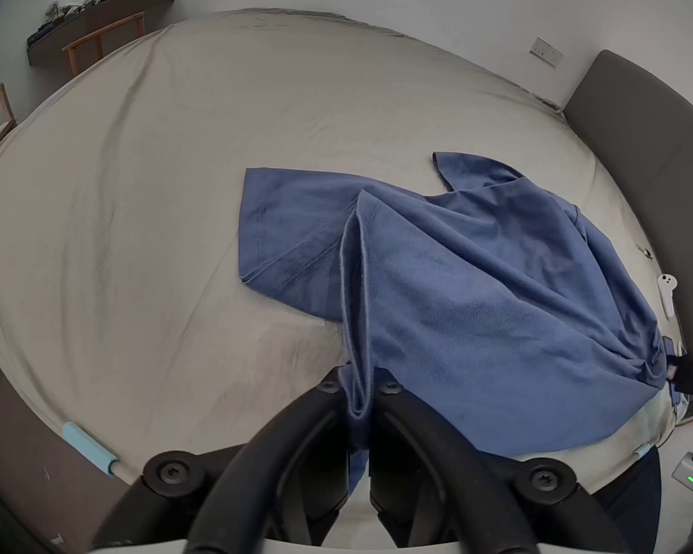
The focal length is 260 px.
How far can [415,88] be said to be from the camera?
43.1 cm

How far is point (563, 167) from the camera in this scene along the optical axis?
43.6cm

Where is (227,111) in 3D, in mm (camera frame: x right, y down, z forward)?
(-165, -218, 277)

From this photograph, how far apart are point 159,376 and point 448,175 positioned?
1.144 ft

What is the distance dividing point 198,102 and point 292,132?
0.572 feet

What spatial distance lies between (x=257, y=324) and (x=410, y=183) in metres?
0.212

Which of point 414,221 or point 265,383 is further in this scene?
point 414,221

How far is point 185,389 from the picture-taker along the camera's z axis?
0.143 metres

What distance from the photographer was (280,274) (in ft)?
0.612

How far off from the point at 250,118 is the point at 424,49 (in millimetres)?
932

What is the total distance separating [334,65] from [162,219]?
1.552 feet

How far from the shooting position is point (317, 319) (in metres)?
0.181

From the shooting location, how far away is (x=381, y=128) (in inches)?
12.30

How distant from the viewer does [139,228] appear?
183mm

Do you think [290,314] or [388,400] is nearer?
[388,400]

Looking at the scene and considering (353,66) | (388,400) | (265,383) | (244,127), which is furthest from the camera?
(353,66)

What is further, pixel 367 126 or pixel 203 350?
pixel 367 126

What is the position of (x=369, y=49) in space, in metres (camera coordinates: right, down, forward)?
(0.055, -0.642, 0.538)

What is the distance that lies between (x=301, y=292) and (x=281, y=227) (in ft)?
0.189

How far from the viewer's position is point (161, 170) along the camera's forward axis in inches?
8.44

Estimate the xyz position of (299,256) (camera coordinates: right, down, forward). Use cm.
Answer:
(-3.6, -1.5, 19.2)

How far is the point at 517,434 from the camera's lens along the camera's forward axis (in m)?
0.151

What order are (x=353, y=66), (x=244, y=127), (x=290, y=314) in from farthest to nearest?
(x=353, y=66) → (x=244, y=127) → (x=290, y=314)
